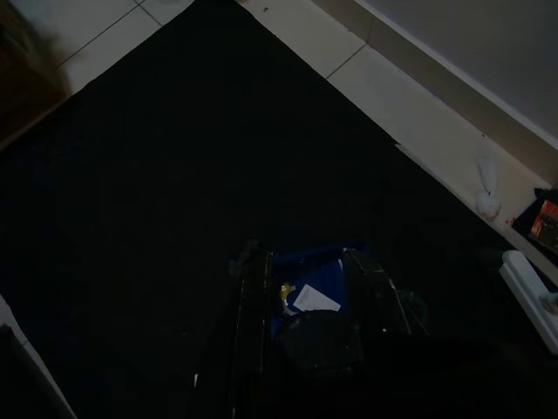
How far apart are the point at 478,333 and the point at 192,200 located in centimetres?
63.6

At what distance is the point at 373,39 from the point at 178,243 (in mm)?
659

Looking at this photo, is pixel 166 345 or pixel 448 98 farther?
pixel 448 98

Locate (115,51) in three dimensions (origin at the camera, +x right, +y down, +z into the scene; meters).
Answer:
(-0.432, -0.407, 0.918)

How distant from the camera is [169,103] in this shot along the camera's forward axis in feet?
2.83

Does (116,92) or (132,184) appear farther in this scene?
(116,92)

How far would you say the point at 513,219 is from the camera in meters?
0.73

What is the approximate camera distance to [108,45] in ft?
3.03

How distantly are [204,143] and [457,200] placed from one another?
0.57 metres

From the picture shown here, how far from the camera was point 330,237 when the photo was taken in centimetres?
74.2

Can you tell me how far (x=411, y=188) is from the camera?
2.501ft

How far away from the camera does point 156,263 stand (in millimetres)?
756

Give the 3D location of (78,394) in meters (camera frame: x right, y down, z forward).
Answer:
(-0.405, 0.368, 0.702)

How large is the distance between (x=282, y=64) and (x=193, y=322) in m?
0.63

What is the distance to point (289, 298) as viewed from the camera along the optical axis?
702mm

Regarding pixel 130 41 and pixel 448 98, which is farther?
pixel 130 41

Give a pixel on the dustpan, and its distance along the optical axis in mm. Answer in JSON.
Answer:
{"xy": [317, 285], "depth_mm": 713}

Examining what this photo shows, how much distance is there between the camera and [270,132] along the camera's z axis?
82.2cm
